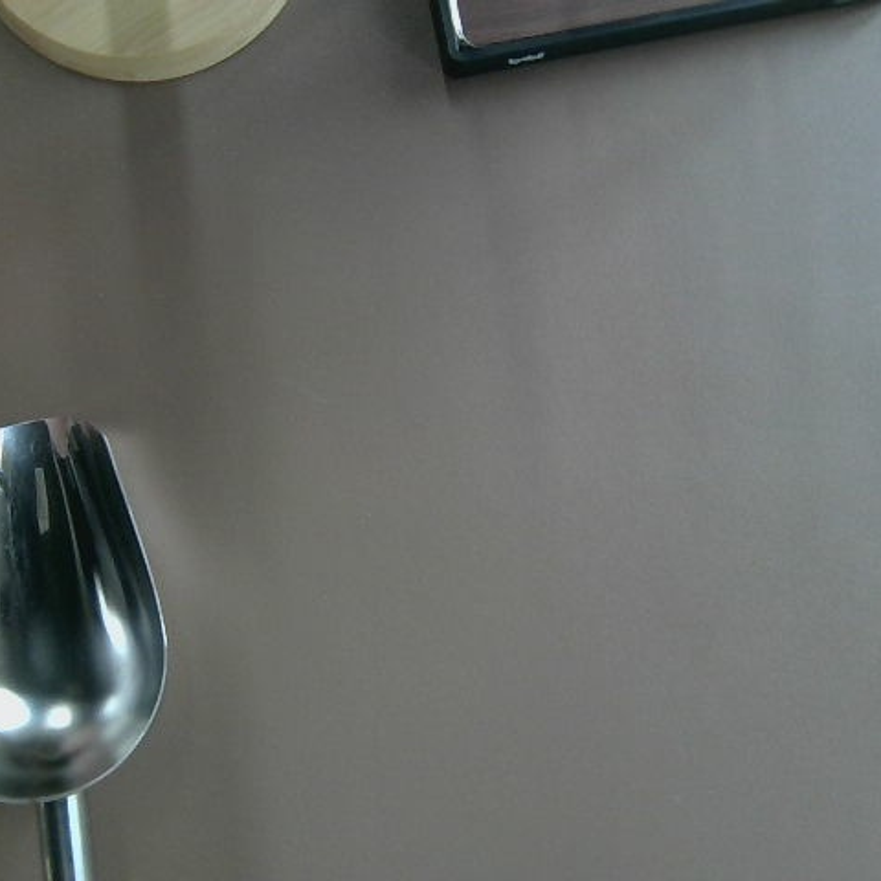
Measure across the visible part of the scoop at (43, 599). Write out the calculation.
Physical size ≈ 14.9 cm
Opposite edges: (25, 802), (60, 419)
Size in pixels = √((60 - 25)² + (802 - 419)²) = 385 px
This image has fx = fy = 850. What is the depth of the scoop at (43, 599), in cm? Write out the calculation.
Depth = focal length × physical size / size in pixels = 850 × 14.9 / 385 = 32.9 cm
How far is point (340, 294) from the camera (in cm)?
36.5
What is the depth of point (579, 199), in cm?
36.8
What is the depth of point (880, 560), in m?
0.36
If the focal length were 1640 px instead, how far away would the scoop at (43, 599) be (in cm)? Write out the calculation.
Depth = focal length × physical size / size in pixels = 1640 × 14.9 / 385 = 63.5 cm
